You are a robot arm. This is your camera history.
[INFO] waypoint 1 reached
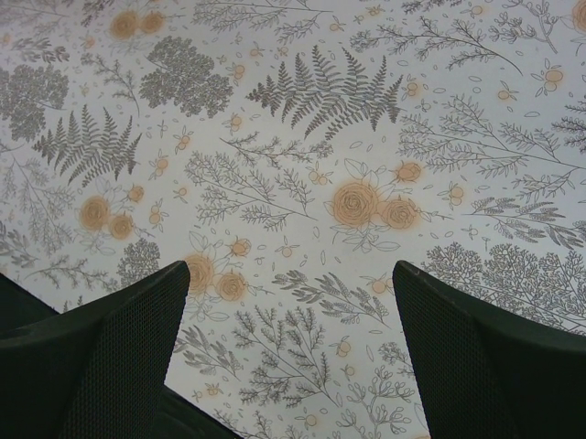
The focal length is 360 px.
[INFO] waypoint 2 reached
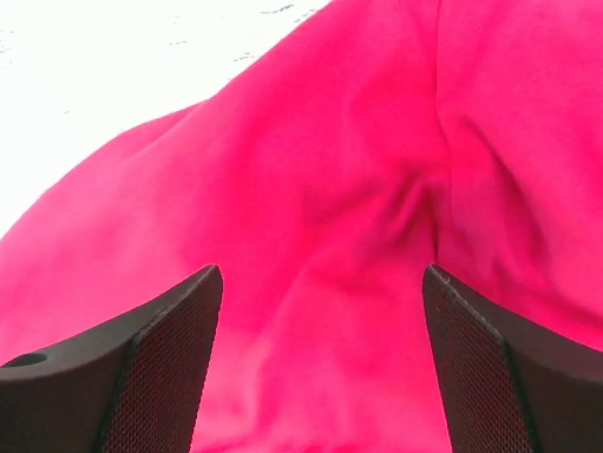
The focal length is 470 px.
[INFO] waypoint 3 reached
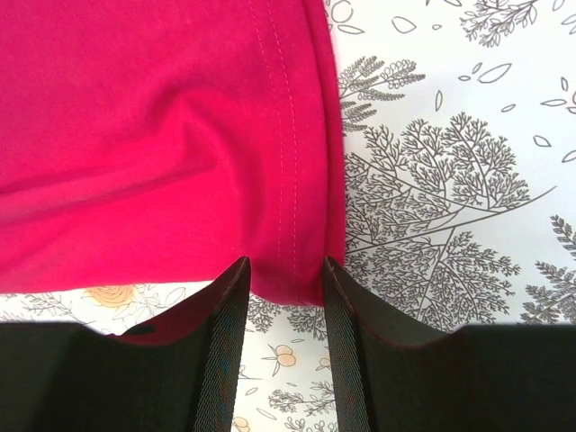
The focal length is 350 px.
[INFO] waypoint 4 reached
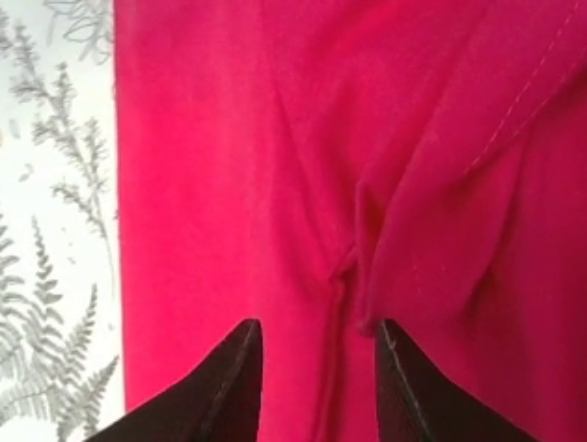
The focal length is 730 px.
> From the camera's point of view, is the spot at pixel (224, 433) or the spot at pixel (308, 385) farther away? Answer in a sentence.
Comparing the spot at pixel (224, 433) and the spot at pixel (308, 385), the more distant object is the spot at pixel (308, 385).
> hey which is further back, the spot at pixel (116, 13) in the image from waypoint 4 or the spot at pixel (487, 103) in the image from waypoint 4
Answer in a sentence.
Seen from the camera, of the spot at pixel (116, 13) in the image from waypoint 4 and the spot at pixel (487, 103) in the image from waypoint 4 the further one is the spot at pixel (116, 13) in the image from waypoint 4.
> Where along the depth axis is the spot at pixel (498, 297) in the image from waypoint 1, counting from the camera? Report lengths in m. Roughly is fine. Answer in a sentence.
Seen from the camera, the spot at pixel (498, 297) in the image from waypoint 1 lies at a depth of 0.29 metres.
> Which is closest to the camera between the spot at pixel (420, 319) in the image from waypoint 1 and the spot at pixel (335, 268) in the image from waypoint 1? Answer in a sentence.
From the camera's viewpoint, the closer of the spot at pixel (420, 319) in the image from waypoint 1 and the spot at pixel (335, 268) in the image from waypoint 1 is the spot at pixel (420, 319) in the image from waypoint 1.
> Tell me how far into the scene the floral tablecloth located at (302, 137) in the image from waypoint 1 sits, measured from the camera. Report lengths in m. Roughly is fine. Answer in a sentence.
Looking through the camera, the floral tablecloth located at (302, 137) in the image from waypoint 1 is about 0.35 metres away.
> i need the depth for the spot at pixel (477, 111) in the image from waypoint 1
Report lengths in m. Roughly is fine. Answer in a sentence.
The spot at pixel (477, 111) in the image from waypoint 1 is at a depth of 0.32 metres.
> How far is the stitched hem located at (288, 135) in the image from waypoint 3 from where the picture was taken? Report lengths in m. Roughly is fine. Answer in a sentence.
Measured from the camera, the stitched hem located at (288, 135) in the image from waypoint 3 is 0.15 metres away.
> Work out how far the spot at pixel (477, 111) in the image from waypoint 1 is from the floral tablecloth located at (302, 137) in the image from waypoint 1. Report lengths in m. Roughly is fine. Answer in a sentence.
Going straight from the spot at pixel (477, 111) in the image from waypoint 1 to the floral tablecloth located at (302, 137) in the image from waypoint 1 covers 0.16 metres.
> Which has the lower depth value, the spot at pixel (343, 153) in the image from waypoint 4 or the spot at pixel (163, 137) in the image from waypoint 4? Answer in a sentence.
Out of the spot at pixel (343, 153) in the image from waypoint 4 and the spot at pixel (163, 137) in the image from waypoint 4, closest to the camera is the spot at pixel (343, 153) in the image from waypoint 4.
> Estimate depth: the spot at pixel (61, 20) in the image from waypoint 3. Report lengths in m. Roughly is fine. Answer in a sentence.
Relative to the camera, the spot at pixel (61, 20) in the image from waypoint 3 sits at a depth of 0.16 metres.
